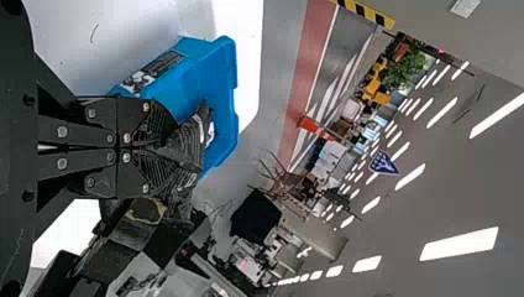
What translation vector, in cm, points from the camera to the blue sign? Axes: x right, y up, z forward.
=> [206.5, -27.8, 449.0]
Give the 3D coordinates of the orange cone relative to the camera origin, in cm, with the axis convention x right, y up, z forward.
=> [83.6, 43.2, 500.6]
